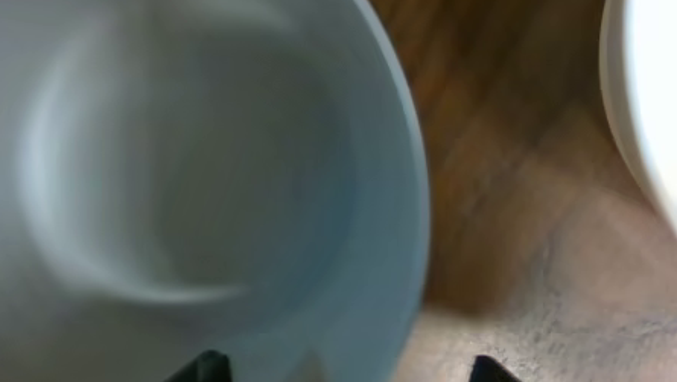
Q: How far back from the lens is the pale grey bowl @ (136, 172) (cm)? Roughly is fine. (Use "n/a" if it's out of view.)
A: 13 cm or so.
Q: Depth to the point at (525, 143), please. I need it in cm. Roughly is fine.
A: Roughly 11 cm from the viewpoint.
